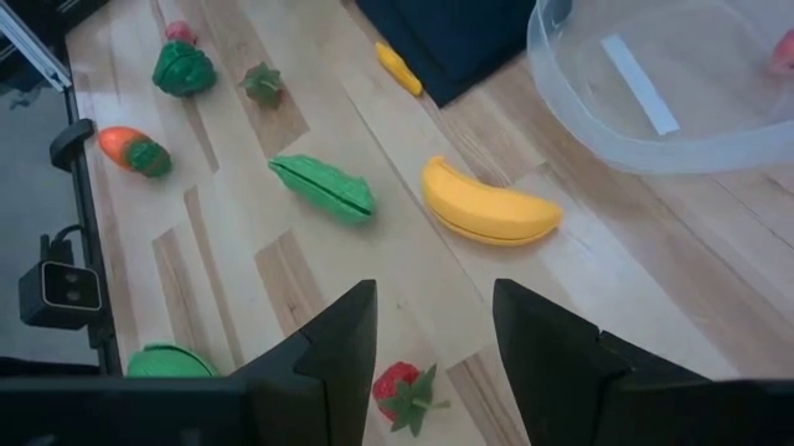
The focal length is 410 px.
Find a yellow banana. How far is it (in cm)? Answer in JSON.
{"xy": [494, 216], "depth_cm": 24.3}
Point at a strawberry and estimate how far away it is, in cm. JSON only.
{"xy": [403, 384], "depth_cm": 22.9}
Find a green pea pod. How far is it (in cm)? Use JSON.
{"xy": [335, 191], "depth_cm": 28.7}
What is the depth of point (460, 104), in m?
0.313
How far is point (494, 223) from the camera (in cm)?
24.3
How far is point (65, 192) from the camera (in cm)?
42.9
